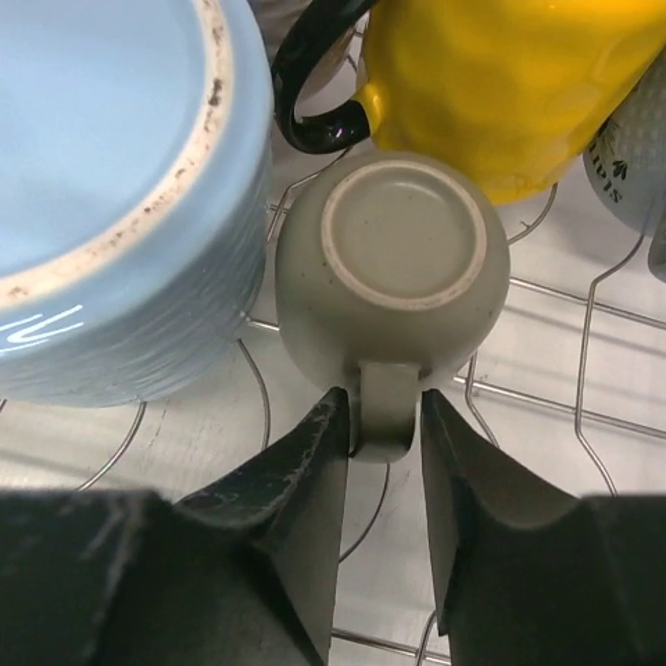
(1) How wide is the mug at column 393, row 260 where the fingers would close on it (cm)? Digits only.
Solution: 5.8
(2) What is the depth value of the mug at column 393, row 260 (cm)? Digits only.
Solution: 12.8
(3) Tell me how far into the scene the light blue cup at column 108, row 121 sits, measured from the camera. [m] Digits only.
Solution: 0.089
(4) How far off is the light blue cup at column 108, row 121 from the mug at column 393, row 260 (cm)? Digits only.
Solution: 6.4
